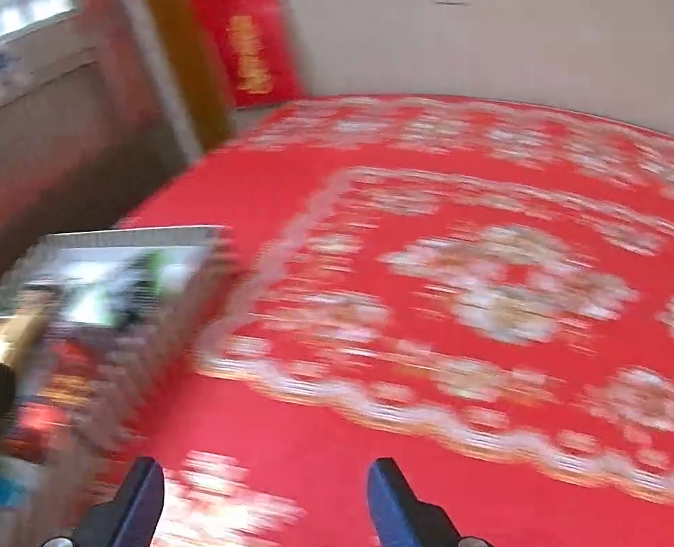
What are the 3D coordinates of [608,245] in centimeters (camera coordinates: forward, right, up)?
(28.9, 21.7, 3.2)

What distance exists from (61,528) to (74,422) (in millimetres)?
62

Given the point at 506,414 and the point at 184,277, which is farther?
the point at 184,277

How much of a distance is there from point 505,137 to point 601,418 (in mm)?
376

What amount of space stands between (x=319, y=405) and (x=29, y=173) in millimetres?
557

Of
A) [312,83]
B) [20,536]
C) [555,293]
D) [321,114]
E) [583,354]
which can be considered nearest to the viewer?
[20,536]

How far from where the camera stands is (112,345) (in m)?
0.248

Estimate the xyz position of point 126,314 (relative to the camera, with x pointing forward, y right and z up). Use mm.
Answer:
(259, -141, -25)

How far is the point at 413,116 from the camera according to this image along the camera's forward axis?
54.9 cm

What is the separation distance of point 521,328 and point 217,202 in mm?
314

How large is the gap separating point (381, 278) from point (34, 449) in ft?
0.782

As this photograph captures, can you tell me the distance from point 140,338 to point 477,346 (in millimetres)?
191

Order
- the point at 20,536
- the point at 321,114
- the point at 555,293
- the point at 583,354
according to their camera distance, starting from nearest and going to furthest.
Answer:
the point at 20,536
the point at 583,354
the point at 555,293
the point at 321,114

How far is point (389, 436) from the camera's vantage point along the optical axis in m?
0.191

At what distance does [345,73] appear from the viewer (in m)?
0.671

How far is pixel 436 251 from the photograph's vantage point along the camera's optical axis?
30.3 centimetres

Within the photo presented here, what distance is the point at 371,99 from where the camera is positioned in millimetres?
640

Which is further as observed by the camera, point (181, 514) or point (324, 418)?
point (324, 418)

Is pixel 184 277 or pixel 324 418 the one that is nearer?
pixel 324 418

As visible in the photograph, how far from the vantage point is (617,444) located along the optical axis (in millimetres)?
167

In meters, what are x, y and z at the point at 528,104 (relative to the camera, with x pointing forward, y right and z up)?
(0.570, 0.297, 0.267)

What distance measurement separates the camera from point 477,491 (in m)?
0.163

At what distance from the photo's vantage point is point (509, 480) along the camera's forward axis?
0.165 metres
